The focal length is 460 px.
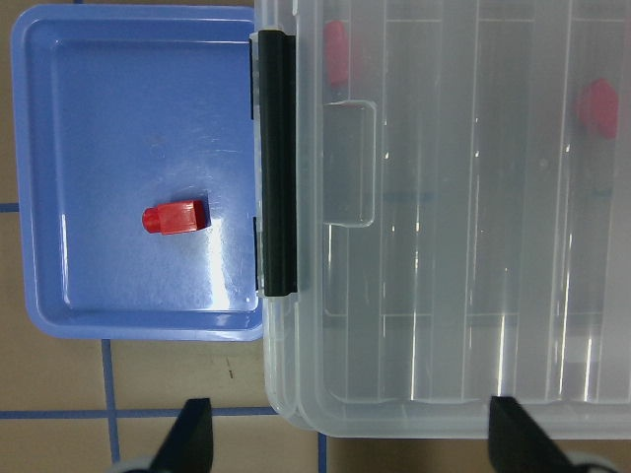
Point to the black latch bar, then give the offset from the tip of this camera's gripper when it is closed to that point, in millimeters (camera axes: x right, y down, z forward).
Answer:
[276, 162], offset (-41, -109, 148)

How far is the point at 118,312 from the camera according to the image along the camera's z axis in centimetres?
49.8

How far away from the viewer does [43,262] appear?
47.9 cm

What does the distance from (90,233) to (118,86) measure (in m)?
0.158

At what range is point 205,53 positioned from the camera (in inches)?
18.39

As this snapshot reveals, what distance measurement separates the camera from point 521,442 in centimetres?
12.2

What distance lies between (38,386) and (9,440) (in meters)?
0.078

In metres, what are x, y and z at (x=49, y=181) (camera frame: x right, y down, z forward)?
(-0.283, -0.057, 0.478)

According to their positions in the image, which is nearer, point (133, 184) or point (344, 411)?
point (344, 411)

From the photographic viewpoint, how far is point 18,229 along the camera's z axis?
490 millimetres

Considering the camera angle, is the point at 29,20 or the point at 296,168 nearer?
the point at 296,168

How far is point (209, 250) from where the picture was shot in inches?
19.39

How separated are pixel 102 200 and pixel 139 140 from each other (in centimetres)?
7.6

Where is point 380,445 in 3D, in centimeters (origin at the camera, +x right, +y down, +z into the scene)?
(6.9, 23.8, 51.7)

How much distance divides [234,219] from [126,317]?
0.518ft

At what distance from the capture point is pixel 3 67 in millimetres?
471

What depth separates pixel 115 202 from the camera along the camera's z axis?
486mm

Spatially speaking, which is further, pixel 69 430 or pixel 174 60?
pixel 69 430

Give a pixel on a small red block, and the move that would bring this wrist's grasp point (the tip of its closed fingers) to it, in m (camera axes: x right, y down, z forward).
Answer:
[176,217], offset (-0.155, -0.077, 0.298)
